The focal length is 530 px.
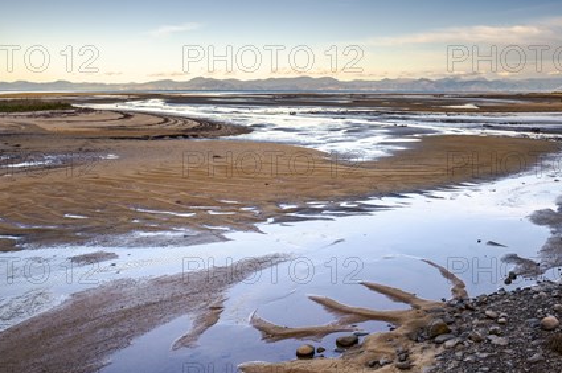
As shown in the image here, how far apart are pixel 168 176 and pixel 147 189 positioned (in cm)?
173

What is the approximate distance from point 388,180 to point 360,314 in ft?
30.5

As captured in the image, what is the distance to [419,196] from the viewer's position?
13561mm

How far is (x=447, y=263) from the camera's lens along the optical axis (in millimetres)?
8367

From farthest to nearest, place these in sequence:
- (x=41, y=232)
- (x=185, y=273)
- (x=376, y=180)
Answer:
(x=376, y=180), (x=41, y=232), (x=185, y=273)

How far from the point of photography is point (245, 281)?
25.6ft

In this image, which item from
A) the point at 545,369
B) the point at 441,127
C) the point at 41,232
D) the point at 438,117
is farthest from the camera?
the point at 438,117

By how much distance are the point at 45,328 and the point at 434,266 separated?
552 centimetres

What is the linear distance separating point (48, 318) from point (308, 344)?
323 centimetres

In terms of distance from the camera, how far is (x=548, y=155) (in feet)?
67.0

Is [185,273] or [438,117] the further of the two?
[438,117]

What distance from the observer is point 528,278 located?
7.46 m

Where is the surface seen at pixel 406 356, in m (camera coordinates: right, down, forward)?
(1.25, 1.69, 5.22)

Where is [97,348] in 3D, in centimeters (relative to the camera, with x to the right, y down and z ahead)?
(-200, 177, 591)

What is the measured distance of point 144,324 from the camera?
21.2 feet

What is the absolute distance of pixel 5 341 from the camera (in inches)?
237

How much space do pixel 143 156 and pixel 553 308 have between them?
15949mm

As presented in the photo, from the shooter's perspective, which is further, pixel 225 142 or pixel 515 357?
pixel 225 142

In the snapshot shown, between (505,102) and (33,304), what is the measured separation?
8071 centimetres

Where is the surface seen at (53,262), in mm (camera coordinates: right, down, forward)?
(-3594, 1209, 8659)

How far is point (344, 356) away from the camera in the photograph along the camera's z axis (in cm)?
545

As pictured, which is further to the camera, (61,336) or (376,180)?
(376,180)

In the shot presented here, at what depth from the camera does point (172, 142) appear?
24261mm
